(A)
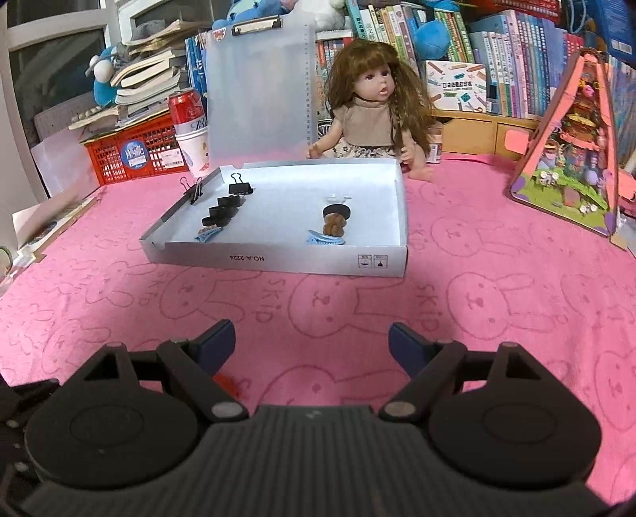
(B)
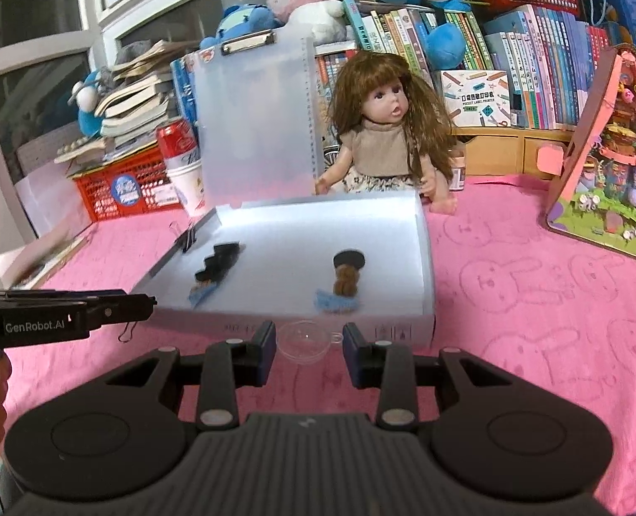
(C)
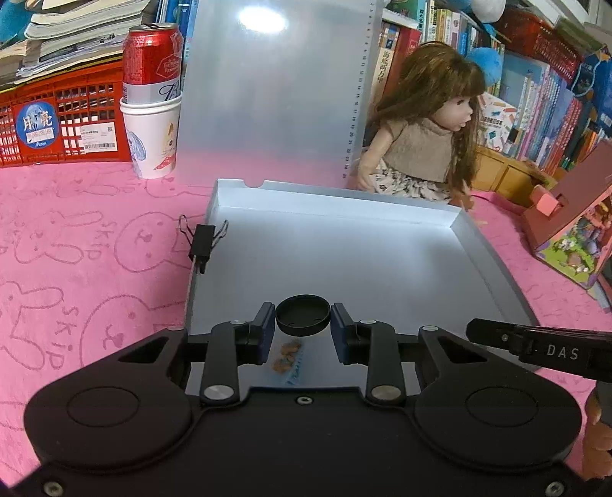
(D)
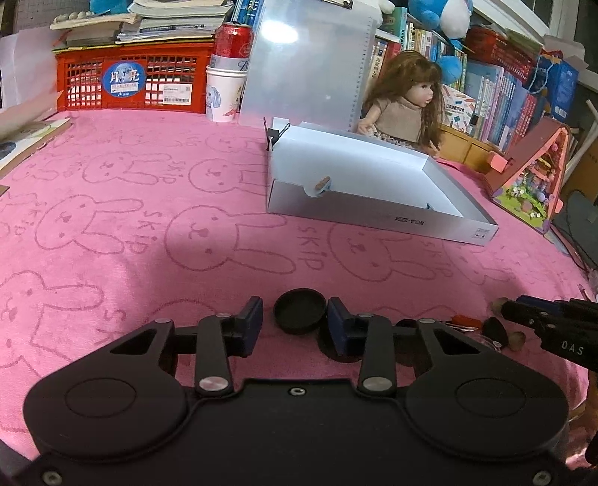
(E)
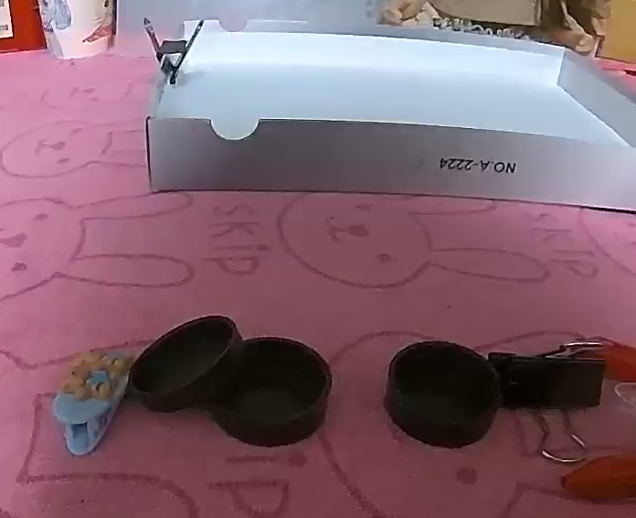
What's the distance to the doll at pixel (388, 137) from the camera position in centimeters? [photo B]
Looks like 39.9 cm.

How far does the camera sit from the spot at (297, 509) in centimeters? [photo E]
Looks like 15.9 cm.

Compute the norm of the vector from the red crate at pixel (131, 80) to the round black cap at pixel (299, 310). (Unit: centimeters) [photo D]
Approximately 54.8 cm.

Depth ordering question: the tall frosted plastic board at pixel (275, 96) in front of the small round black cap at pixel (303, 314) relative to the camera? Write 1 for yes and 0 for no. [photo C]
0

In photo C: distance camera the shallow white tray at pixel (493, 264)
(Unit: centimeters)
The depth is 26.7 cm.

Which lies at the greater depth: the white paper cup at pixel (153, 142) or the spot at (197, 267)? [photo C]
The white paper cup at pixel (153, 142) is further away.

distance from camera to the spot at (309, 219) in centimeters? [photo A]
It's 35.8 cm away.

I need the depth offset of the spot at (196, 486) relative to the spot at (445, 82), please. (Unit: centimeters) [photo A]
My estimate is -39.9 cm.

